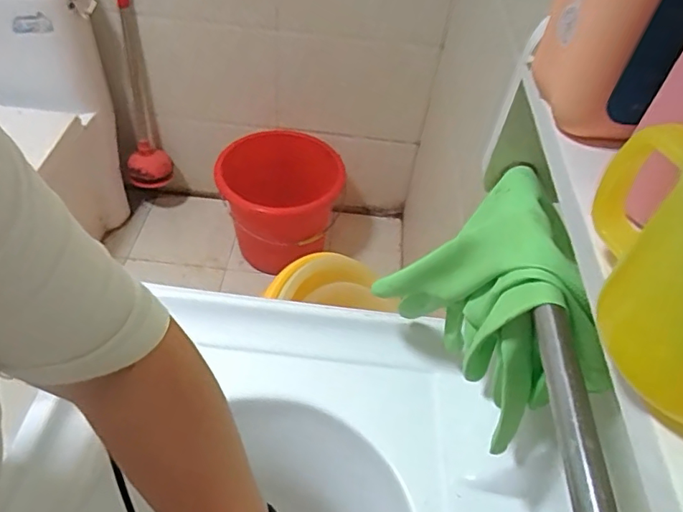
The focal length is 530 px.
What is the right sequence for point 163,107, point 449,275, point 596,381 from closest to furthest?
1. point 596,381
2. point 449,275
3. point 163,107

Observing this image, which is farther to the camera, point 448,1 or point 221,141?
point 221,141

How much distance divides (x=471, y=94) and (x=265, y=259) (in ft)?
2.283

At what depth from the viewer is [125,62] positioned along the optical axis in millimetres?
1424

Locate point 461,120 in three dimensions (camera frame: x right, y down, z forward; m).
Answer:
(0.313, -0.354, 1.411)

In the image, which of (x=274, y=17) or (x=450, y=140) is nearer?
(x=274, y=17)

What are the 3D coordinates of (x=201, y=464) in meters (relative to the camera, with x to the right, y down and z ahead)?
(-0.086, 0.128, 0.325)

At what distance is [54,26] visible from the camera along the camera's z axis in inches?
47.39

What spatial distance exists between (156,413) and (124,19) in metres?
1.327

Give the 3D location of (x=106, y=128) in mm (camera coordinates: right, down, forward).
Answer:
(-661, -358, 1473)

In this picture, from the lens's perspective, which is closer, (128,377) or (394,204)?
(128,377)

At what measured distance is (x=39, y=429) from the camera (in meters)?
0.457

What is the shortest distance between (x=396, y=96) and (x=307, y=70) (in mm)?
248

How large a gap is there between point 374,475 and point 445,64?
1026 millimetres

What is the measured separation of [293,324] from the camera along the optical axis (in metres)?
0.544

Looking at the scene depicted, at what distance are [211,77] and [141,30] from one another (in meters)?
0.219

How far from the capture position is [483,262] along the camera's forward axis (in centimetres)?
36.4

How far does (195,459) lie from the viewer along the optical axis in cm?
32.5

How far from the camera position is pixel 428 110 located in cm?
143.7

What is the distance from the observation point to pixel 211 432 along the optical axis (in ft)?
1.074

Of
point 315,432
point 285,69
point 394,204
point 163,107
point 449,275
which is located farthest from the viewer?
point 394,204

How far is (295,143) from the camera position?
149.7 centimetres
